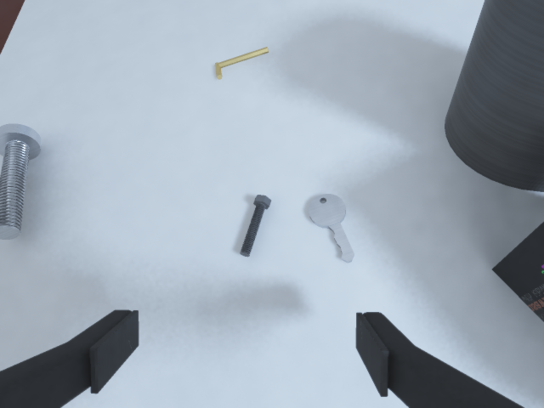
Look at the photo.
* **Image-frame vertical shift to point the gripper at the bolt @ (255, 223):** up
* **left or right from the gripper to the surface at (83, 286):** left
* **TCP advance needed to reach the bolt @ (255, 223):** 6.6 centimeters
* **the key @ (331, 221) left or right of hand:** right
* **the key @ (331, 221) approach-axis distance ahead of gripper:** 6.1 centimeters
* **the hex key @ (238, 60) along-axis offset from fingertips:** 16.6 centimeters
